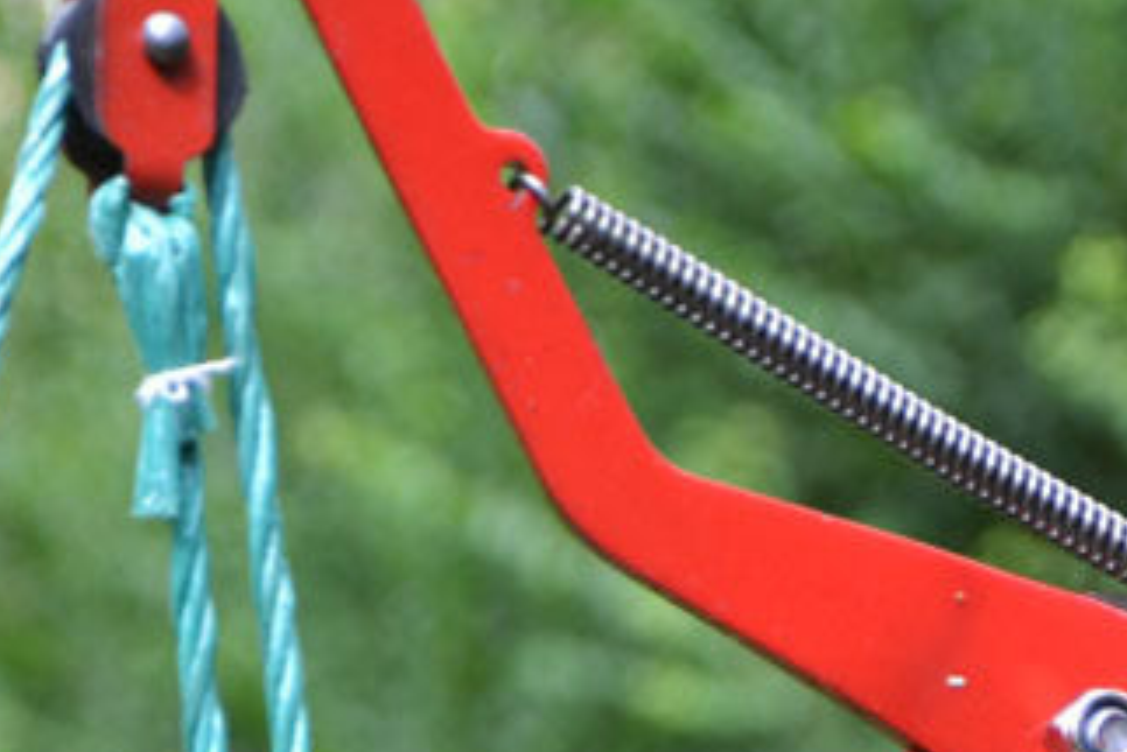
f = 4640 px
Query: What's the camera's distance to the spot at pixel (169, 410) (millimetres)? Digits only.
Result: 577
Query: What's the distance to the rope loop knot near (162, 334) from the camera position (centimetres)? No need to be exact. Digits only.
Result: 58
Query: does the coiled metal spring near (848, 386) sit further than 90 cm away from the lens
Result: No
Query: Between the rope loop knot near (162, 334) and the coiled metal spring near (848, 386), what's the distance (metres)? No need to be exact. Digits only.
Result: 0.09
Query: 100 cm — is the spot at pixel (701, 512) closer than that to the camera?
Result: Yes
